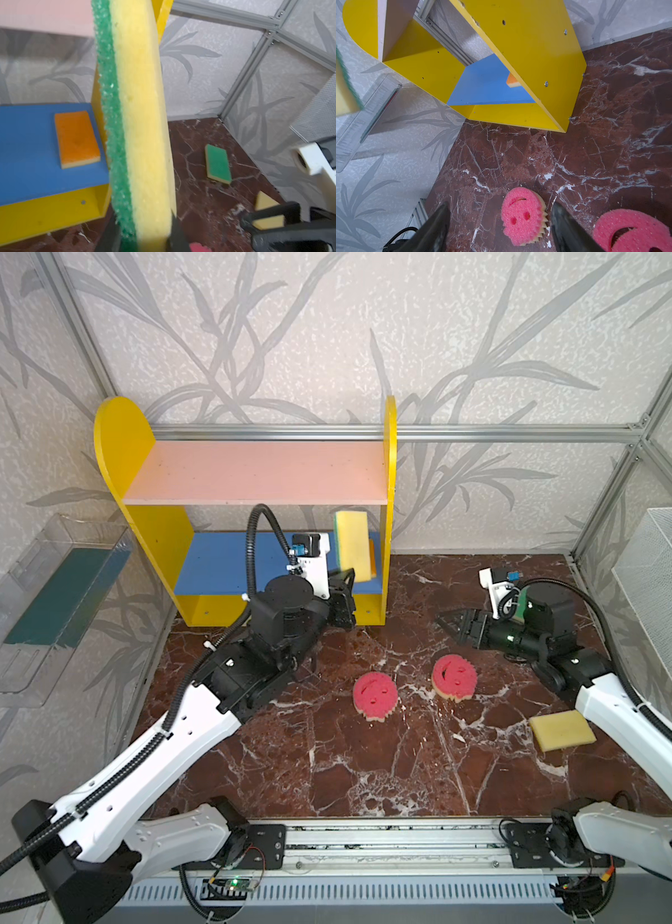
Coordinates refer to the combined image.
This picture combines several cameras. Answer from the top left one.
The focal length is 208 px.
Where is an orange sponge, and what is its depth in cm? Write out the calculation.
Location: (76, 138)
Edge pixels: (58, 141), (94, 136)
Apparent size = sqrt((94 - 58)**2 + (141 - 136)**2) = 36 px
True size ~ 6.7 cm
Distance from the camera = focal length * true size / apparent size = 208 * 6.7 / 36 = 38.7 cm
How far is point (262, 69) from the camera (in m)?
0.775
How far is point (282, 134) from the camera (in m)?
0.723
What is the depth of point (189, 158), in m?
0.669
